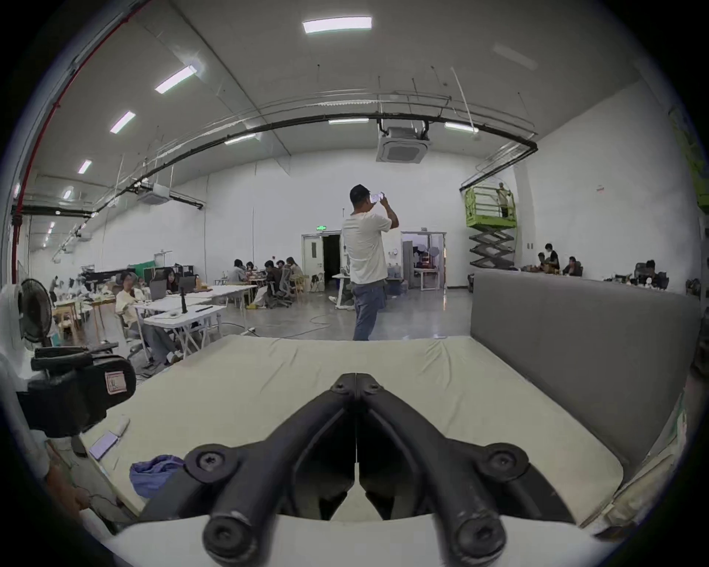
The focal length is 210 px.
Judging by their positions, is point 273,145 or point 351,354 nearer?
point 351,354

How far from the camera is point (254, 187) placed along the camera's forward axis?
7004mm

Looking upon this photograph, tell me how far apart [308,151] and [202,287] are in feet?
21.572

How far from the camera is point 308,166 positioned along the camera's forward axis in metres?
6.885

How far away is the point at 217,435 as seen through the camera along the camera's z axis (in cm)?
49.8

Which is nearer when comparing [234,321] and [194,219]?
[234,321]

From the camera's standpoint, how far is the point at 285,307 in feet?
16.366

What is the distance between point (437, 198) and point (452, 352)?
711.7 centimetres

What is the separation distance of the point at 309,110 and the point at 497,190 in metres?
6.310

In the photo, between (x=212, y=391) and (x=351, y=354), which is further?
(x=351, y=354)

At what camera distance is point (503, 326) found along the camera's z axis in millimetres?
982

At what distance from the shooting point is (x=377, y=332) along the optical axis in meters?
3.088

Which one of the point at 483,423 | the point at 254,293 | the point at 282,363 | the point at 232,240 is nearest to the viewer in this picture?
the point at 483,423

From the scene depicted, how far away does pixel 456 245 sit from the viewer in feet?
23.038

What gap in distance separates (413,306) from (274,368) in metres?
4.168

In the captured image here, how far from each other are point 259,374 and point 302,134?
707.2 cm

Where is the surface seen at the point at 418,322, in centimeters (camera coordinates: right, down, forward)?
(112.0, 68.7, 352.2)

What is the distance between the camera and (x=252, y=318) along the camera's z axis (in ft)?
12.886

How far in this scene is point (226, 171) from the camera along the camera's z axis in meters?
6.933

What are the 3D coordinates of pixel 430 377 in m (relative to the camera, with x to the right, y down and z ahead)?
(0.375, 0.462, 0.924)

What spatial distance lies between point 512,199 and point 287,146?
7.932m

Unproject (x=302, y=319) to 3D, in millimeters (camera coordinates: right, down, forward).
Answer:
(-995, 677, 3877)

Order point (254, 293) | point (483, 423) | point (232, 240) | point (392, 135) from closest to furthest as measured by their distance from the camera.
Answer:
point (483, 423), point (392, 135), point (254, 293), point (232, 240)
